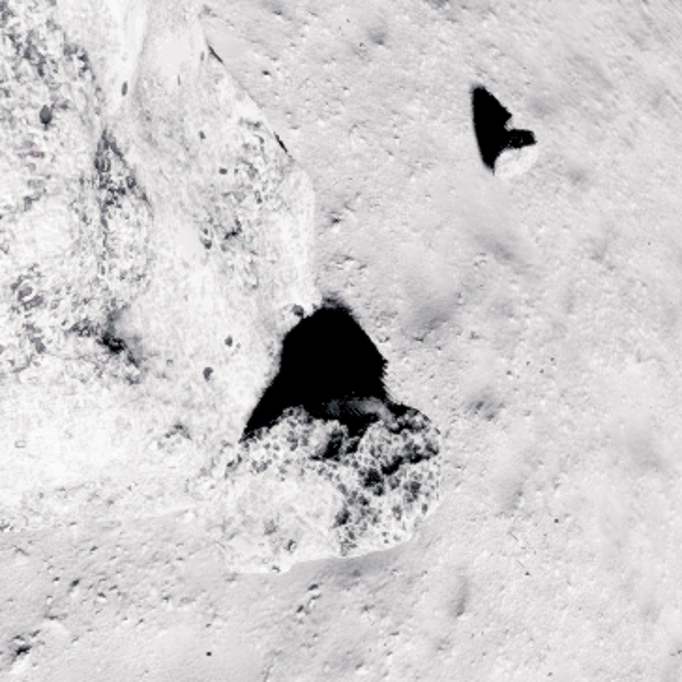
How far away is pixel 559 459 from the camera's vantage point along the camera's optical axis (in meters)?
7.36

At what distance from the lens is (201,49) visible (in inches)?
167

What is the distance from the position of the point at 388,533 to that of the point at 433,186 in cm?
408

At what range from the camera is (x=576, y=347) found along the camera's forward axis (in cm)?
815

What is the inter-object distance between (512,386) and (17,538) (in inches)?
212

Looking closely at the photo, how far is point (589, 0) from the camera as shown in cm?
1057

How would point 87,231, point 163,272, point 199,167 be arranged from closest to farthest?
point 87,231
point 163,272
point 199,167

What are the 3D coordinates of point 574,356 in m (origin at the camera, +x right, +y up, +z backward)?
(3.08, -0.25, -8.07)

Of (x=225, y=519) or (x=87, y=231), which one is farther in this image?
(x=225, y=519)

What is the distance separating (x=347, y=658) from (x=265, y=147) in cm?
422

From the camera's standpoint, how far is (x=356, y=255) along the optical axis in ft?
19.7

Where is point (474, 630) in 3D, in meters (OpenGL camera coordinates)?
(1.33, -2.91, -5.80)

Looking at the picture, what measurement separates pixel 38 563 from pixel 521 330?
5.83m

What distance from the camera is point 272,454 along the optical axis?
431 centimetres

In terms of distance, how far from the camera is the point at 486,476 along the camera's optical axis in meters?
6.45

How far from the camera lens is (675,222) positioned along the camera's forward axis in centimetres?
1111

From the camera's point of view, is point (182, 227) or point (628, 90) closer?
point (182, 227)

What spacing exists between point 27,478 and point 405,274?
165 inches

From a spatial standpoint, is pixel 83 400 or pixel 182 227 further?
pixel 182 227

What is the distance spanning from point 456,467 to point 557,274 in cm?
345

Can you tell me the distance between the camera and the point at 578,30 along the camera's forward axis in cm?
1007

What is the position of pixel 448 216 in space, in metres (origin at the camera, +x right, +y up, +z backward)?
(1.22, 1.39, -7.06)

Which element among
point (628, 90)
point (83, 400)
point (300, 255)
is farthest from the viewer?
point (628, 90)
